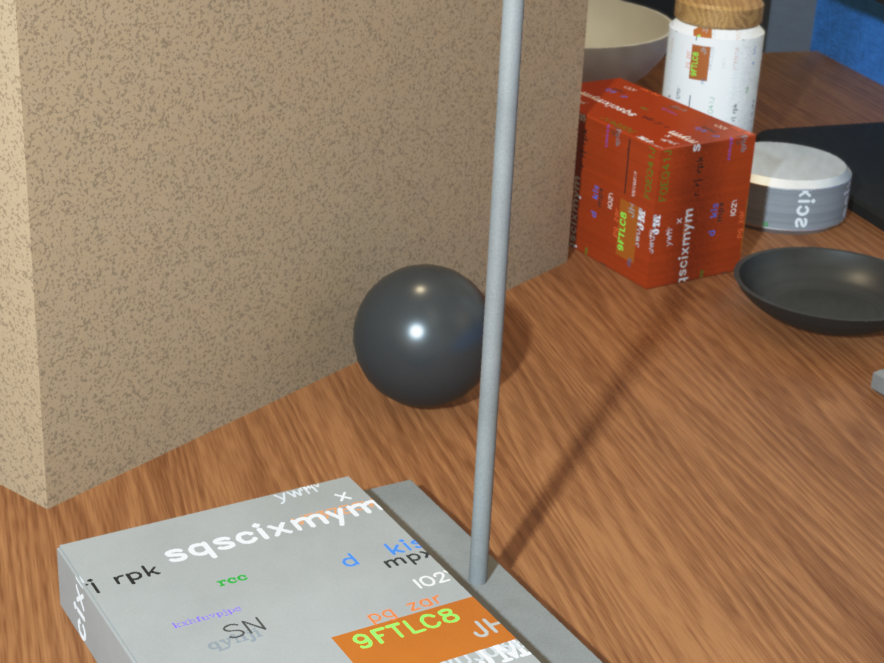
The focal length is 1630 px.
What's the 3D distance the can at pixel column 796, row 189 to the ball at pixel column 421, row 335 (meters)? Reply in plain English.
The ball at pixel column 421, row 335 lies at a distance from the can at pixel column 796, row 189 of about 0.353 m.

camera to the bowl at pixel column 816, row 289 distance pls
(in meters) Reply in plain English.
The range from the camera to the bowl at pixel column 816, row 289 is 0.911 m.

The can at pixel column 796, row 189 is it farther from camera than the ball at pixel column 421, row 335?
Yes.

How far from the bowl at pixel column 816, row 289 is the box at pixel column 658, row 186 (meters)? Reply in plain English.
The 3D distance between the box at pixel column 658, row 186 and the bowl at pixel column 816, row 289 comes to 0.110 m.

